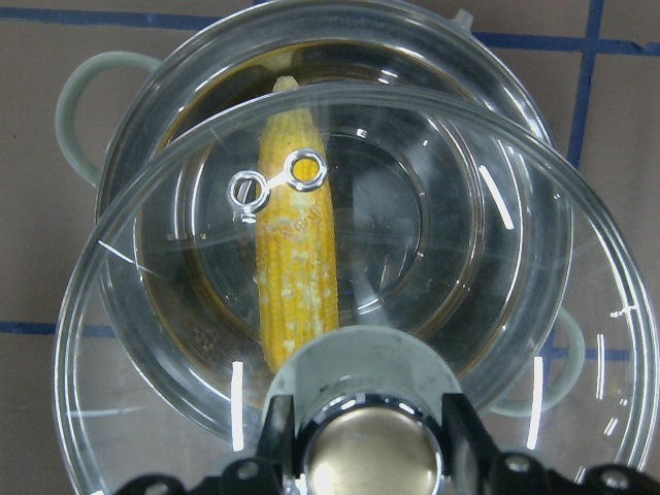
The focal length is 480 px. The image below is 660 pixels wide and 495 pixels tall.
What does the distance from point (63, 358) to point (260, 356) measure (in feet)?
0.387

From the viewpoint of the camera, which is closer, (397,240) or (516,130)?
(516,130)

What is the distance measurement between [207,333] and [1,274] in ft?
0.735

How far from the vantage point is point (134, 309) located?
0.772ft

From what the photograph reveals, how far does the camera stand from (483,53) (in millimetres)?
227

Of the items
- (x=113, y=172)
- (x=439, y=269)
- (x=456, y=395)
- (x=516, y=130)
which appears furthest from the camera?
(x=439, y=269)

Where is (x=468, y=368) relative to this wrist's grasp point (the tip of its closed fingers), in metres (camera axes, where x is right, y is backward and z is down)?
(0.065, -0.109, 0.010)

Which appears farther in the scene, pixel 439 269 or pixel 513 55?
pixel 513 55

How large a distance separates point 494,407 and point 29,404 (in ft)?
1.226

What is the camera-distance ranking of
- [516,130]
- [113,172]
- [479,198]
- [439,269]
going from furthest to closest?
[439,269] > [479,198] > [113,172] > [516,130]

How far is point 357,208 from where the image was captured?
11.14 inches

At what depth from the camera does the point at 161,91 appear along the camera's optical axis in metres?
0.230

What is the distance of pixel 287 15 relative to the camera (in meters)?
0.221

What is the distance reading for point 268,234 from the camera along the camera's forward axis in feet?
0.894

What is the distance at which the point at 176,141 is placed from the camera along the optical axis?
186 millimetres

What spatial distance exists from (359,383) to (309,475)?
30 mm

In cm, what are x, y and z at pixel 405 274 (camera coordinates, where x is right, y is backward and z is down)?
(4.5, -29.6, 1.7)

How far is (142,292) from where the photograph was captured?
0.240 metres

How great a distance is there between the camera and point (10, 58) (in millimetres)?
350

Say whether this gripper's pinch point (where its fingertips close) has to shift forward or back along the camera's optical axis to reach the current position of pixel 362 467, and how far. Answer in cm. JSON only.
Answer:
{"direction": "back", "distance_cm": 2.5}

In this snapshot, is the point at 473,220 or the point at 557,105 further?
the point at 557,105

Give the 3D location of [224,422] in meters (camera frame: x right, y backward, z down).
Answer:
(-0.058, -0.259, 0.095)

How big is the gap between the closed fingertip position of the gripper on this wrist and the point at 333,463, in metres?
0.028

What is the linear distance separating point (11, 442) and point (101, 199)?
30.3 centimetres

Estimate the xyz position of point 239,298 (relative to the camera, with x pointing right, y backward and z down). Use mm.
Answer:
(-54, -282, 30)

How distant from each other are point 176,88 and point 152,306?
10.9 centimetres

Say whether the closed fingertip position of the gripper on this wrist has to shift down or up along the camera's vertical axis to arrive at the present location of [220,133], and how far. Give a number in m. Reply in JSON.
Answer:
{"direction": "up", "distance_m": 0.102}
